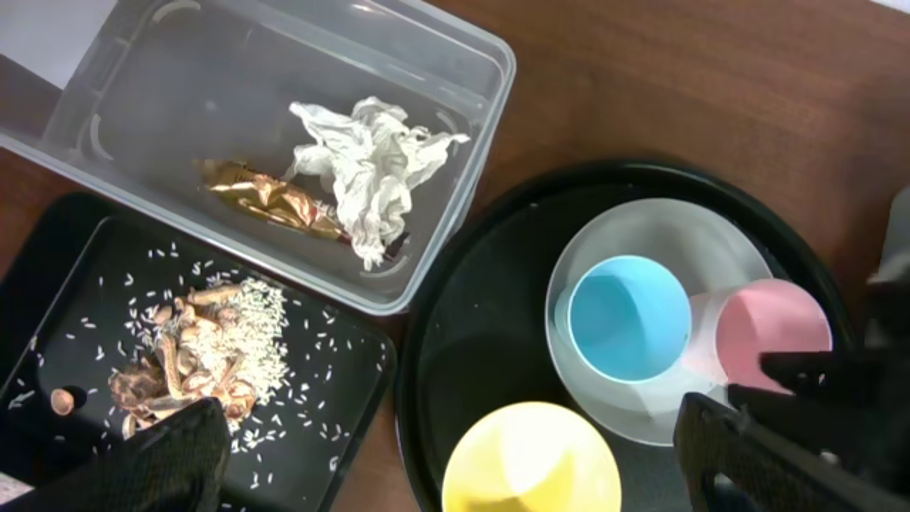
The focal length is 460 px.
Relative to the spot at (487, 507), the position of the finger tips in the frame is higher.
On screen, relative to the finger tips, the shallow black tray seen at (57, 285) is higher.
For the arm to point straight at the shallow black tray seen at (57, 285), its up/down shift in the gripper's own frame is 3.9 inches down.
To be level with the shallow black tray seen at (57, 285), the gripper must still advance 9.1 inches.
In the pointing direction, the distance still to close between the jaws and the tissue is 9.9 inches.
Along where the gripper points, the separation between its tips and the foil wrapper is 10.0 inches.
